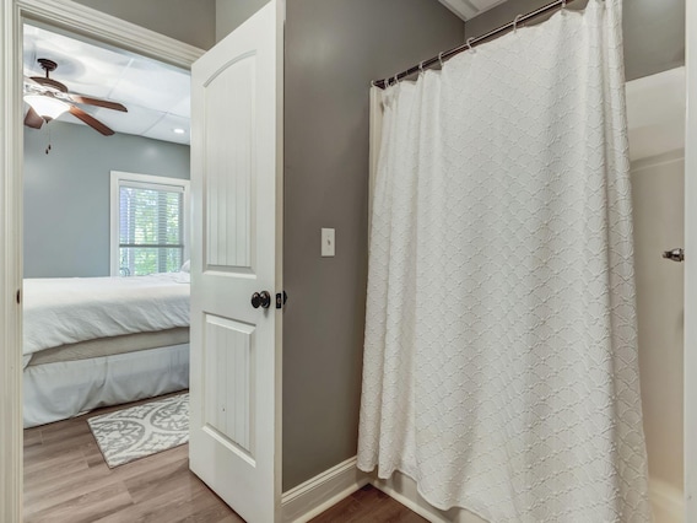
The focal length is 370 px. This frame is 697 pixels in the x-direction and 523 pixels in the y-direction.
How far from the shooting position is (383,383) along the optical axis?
163cm

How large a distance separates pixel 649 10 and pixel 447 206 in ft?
4.17

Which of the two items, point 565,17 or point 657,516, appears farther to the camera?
point 657,516

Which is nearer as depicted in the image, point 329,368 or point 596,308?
point 596,308

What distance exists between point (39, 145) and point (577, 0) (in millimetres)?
5421

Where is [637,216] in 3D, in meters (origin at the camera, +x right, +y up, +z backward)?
(1.17, 0.18, -1.54)

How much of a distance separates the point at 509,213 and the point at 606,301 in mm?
405

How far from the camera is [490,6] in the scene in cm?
225

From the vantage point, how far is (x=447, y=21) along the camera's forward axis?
7.41 ft

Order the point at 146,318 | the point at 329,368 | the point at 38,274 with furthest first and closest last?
1. the point at 38,274
2. the point at 146,318
3. the point at 329,368

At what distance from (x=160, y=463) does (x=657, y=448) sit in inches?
90.9

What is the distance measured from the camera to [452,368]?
1.43 metres

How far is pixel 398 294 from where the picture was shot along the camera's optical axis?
1590 millimetres

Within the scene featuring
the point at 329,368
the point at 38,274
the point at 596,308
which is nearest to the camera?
the point at 596,308

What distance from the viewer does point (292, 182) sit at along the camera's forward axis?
1.48 m

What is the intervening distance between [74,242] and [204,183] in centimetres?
397

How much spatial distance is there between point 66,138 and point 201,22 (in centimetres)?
387

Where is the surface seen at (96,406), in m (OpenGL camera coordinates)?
(-1.79, -1.03, -2.52)

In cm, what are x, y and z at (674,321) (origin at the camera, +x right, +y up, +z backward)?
(128, -23, -150)

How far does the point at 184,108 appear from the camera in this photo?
4.03 m

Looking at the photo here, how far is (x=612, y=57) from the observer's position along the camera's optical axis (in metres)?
1.10

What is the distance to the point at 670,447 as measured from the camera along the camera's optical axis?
150cm

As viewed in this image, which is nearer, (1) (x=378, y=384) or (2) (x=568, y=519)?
(2) (x=568, y=519)
